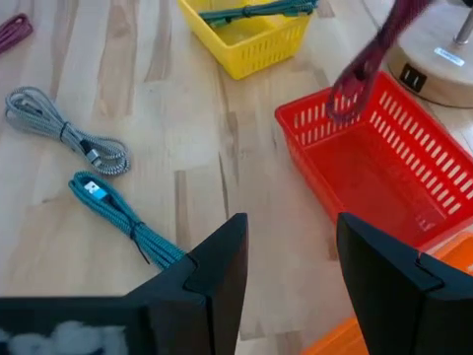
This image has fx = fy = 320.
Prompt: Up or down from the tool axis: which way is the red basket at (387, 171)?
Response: down

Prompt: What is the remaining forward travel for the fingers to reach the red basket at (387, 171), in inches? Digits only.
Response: 7.2

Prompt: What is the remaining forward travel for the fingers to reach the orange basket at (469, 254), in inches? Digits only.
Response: 3.3

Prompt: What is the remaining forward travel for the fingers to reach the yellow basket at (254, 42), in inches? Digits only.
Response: 10.1

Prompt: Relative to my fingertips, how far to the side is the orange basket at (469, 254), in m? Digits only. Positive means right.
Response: +0.121

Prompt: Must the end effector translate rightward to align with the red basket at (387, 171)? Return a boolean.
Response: true

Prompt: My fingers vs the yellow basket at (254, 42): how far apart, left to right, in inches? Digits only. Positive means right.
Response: -1.0

